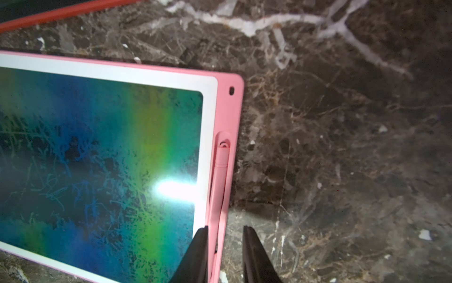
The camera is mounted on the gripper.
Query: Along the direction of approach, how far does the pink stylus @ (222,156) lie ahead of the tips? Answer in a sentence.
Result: The approach-axis offset between the TCP and the pink stylus @ (222,156) is 0.027 metres.
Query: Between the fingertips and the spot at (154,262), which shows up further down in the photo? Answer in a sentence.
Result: The spot at (154,262) is further down in the photo.
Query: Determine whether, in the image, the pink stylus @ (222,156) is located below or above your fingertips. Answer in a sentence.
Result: In the image, the pink stylus @ (222,156) is above the fingertips.
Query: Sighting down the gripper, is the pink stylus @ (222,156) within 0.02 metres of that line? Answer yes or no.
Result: No.
